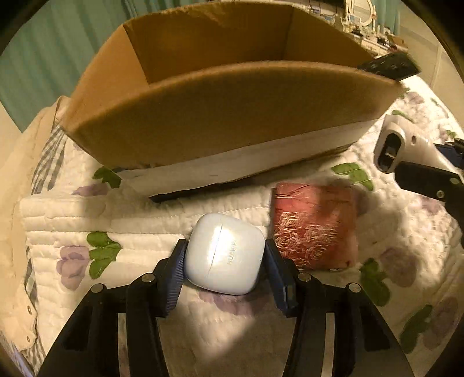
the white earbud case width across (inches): 1.7
